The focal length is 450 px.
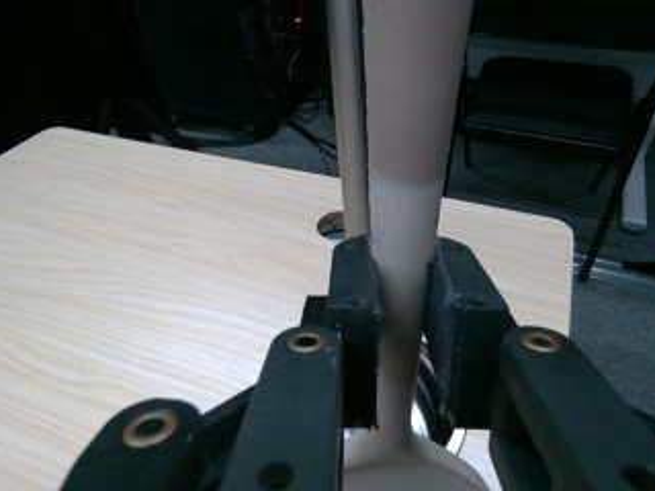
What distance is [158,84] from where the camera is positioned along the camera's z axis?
1585 millimetres

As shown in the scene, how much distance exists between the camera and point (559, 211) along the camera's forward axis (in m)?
1.352

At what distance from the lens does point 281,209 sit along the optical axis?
21.24 inches

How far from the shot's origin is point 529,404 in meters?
0.060

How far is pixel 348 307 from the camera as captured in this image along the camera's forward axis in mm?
76

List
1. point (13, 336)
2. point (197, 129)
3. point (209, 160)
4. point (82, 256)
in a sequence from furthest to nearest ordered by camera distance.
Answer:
point (197, 129) → point (209, 160) → point (82, 256) → point (13, 336)

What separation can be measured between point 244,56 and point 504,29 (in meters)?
0.861

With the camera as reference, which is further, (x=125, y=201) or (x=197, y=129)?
(x=197, y=129)

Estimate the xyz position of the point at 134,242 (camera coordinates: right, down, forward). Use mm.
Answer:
(-219, -3, 522)

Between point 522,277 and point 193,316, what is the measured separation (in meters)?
0.323

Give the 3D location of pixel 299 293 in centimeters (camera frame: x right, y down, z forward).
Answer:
(-2.6, 4.7, 44.3)

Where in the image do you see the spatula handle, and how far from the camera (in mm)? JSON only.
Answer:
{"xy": [408, 205], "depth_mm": 79}

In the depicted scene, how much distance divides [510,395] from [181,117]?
1.827 meters

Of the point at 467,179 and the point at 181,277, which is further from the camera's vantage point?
the point at 467,179

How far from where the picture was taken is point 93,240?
531 millimetres

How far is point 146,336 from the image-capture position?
1.390ft

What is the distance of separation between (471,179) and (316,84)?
2.826 ft

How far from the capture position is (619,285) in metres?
1.142
